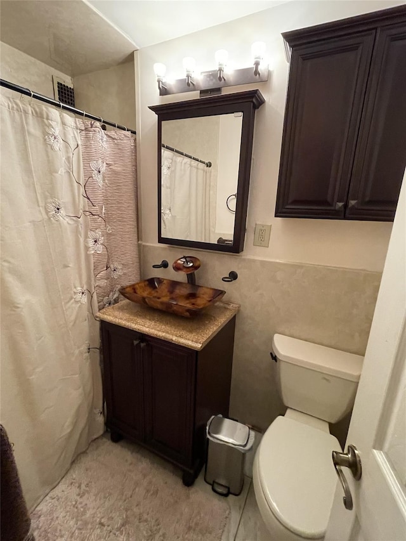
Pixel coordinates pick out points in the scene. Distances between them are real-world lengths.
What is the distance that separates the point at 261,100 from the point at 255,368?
1.54 metres

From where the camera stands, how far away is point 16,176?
3.43 feet

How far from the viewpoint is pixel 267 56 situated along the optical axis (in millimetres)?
1252

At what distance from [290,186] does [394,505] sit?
3.55 ft

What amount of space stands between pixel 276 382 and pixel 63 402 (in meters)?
1.19

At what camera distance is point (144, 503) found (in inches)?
49.8

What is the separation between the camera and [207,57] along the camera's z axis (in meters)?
1.38

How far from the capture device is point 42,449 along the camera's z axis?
1.26 m

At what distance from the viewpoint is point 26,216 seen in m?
1.10

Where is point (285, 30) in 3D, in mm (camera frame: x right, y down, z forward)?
(411, -1190, 1207)

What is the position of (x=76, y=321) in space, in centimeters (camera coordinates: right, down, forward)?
(-71, 29, 137)

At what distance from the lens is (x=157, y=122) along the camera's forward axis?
1539 millimetres

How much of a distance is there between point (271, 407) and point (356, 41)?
6.22 ft

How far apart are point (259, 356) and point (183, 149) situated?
4.52 ft

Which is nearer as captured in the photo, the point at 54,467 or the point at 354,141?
the point at 354,141

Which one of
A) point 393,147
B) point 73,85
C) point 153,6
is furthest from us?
point 73,85

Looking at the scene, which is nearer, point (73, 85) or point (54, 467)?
point (54, 467)

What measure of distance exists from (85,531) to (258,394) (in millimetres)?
1103

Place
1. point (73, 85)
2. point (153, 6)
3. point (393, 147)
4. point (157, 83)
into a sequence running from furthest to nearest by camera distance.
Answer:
point (73, 85)
point (157, 83)
point (153, 6)
point (393, 147)

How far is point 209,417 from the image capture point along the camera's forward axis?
1411 mm

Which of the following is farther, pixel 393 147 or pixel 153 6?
pixel 153 6

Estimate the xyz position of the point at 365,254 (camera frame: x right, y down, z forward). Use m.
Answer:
(0.80, -0.08, 1.19)

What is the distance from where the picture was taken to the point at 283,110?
1.25 meters
